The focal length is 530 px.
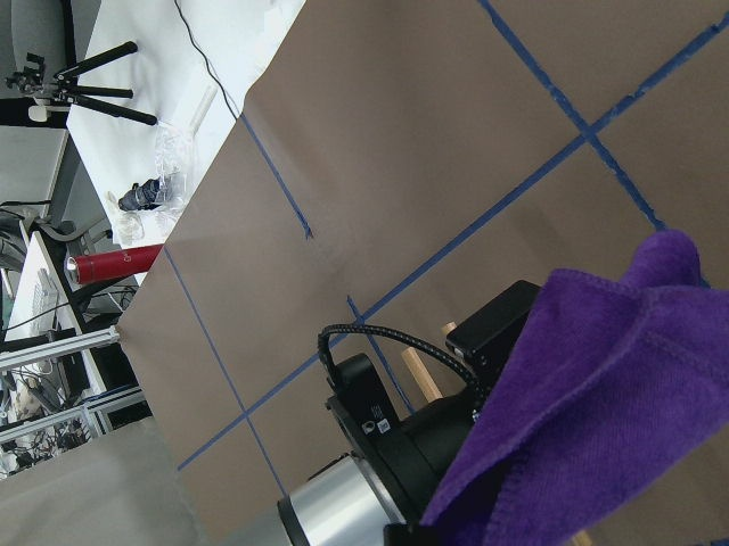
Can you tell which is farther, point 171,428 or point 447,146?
point 171,428

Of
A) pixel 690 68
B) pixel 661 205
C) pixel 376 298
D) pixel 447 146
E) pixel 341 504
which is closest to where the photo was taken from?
pixel 341 504

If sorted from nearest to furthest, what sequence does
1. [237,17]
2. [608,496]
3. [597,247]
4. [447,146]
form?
[608,496]
[597,247]
[447,146]
[237,17]

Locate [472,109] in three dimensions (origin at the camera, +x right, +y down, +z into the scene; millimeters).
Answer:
(120, -183, 595)

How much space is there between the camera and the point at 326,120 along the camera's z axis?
0.747m

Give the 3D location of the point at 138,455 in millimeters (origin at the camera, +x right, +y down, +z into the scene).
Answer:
(-756, 613, 1748)

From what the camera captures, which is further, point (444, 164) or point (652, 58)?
point (444, 164)

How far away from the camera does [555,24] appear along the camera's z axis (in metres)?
0.520

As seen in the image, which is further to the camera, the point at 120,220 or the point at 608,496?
the point at 120,220

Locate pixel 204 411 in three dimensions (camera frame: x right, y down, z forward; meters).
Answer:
(-0.351, 0.304, 1.144)

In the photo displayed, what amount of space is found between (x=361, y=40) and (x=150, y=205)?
2.606 ft

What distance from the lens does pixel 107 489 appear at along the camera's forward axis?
1626 mm

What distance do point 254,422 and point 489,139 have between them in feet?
2.330

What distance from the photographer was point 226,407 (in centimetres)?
107.8

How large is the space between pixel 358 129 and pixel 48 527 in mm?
1485

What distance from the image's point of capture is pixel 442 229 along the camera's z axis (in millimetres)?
651

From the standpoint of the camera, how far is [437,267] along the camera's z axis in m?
0.666

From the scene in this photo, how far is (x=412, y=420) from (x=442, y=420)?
0.019 metres

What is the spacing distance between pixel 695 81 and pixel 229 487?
1091 millimetres

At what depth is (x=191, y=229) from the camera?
3.409 feet

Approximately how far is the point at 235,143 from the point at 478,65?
1.540 ft

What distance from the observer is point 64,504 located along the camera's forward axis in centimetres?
154.1

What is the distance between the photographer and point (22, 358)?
1.239 metres
